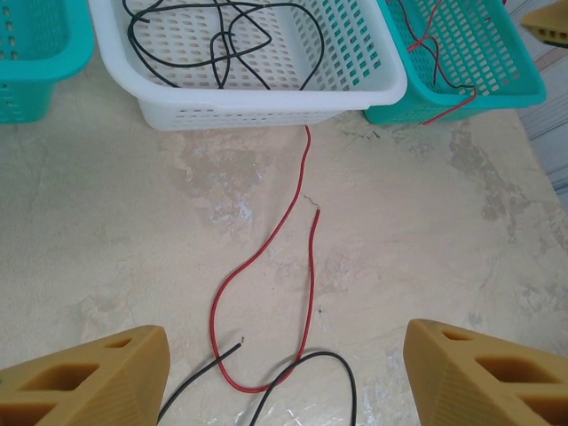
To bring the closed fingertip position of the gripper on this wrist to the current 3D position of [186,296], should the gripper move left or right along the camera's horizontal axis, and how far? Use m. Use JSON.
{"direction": "left", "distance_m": 0.078}

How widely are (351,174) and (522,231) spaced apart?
1.015 ft

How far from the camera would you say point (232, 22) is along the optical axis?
387 mm

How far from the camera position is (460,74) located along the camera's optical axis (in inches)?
20.82

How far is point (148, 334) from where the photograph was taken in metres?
0.08

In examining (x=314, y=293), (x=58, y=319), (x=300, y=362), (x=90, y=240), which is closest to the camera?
(x=58, y=319)

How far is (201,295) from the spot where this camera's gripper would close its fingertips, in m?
0.21

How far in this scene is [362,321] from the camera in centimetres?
34.6

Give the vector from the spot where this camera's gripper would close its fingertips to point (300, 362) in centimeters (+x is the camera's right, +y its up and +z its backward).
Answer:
(1.7, -9.8, -20.7)

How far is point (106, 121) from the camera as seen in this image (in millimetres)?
302

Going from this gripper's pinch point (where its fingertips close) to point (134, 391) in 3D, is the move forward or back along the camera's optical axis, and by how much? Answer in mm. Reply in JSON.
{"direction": "back", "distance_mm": 19}

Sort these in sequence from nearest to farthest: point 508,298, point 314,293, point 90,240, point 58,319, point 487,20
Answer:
point 58,319 < point 90,240 < point 314,293 < point 508,298 < point 487,20

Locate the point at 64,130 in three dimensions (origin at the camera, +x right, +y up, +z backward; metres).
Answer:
(-0.179, 0.067, -0.284)

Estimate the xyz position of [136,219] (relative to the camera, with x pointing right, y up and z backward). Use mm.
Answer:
(-119, -7, -286)

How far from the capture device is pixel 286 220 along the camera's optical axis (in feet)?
1.14

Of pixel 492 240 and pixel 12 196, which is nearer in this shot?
pixel 12 196

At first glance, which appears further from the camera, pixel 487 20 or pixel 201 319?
pixel 487 20

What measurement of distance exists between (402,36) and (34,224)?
54.8cm

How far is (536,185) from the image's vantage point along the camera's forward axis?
0.57 metres

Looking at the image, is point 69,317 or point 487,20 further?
point 487,20

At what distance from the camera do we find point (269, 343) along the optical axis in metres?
0.30

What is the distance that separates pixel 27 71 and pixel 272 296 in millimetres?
239

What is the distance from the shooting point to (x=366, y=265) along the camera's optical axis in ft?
1.21

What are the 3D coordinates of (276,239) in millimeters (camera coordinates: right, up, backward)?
(-4, -27, -335)

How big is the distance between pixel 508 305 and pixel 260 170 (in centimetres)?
37.0

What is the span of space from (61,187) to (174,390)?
179 millimetres

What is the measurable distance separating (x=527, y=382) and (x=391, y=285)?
0.32 m
